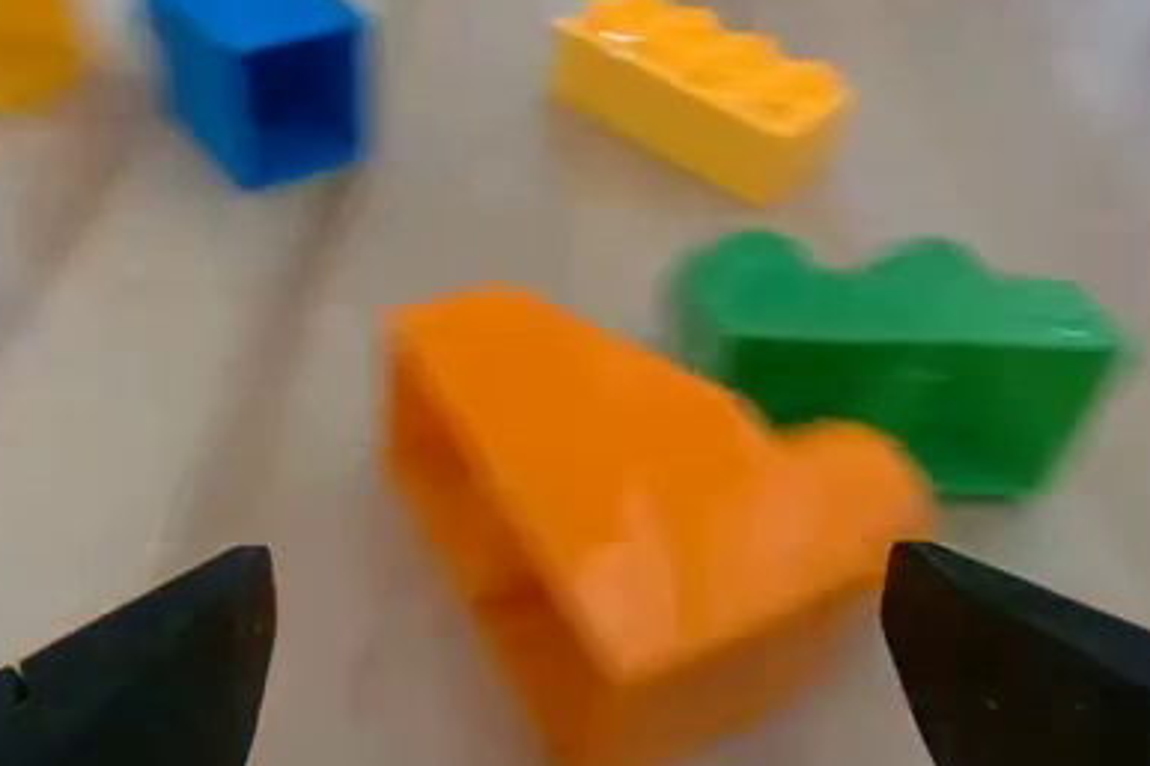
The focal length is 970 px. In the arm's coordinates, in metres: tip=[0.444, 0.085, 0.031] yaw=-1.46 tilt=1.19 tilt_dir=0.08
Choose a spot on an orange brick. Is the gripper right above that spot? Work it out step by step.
Orange brick: at (633, 520)
Where the gripper would land: (577, 580)
Error right in the picture ≈ 0.006 m
Error up in the picture ≈ 0.006 m
Picture right, in the arm's axes = (cos(yaw), sin(yaw)) = (cos(-1.46), sin(-1.46)) = (0.111, -0.994)
Picture up, in the arm's axes = (-sin(yaw), cos(yaw)) = (0.994, 0.111)
Move = error right × picture right + error up × picture up = 0.006 × (0.111, -0.994) + 0.006 × (0.994, 0.111) = (0.007, -0.005) m
New position = tip + move = (0.444, 0.085) + (0.007, -0.005) = (0.451, 0.080) m
Distance to move = √(0.007² + (-0.005)²) = 0.009 m
Lined up (within 0.02 m)? 0.009 < 0.02, so yes
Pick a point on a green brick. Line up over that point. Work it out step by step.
Green brick: at (898, 350)
Where the gripper would land: (577, 580)
Error right in the picture ≈ 0.049 m
Error up in the picture ≈ 0.042 m
Picture right, in the arm's axes = (cos(yaw), sin(yaw)) = (cos(-1.46), sin(-1.46)) = (0.111, -0.994)
Picture up, in the arm's axes = (-sin(yaw), cos(yaw)) = (0.994, 0.111)
Move = error right × picture right + error up × picture up = 0.049 × (0.111, -0.994) + 0.042 × (0.994, 0.111) = (0.047, -0.044) m
New position = tip + move = (0.444, 0.085) + (0.047, -0.044) = (0.491, 0.041) m
Distance to move = √(0.047² + (-0.044)²) = 0.064 m
Lined up before the move (within 0.02 m)? 0.064 ≥ 0.02, so no
